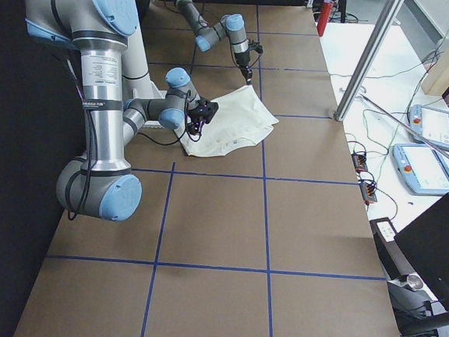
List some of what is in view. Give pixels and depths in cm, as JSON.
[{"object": "red cylinder", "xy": [327, 11], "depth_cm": 196.0}, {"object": "black device with steel cup", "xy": [418, 315], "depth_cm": 97.8}, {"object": "black monitor", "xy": [430, 244], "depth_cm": 86.8}, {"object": "small black electronics box", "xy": [358, 160], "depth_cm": 137.6}]
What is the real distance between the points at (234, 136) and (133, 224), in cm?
61.8
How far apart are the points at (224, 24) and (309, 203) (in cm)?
91.2
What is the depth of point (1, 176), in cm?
85.4
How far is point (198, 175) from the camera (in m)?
1.24
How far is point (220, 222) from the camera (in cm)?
111.1
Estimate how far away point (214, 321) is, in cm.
91.3
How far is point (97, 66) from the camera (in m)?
0.62
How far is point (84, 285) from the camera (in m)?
0.97
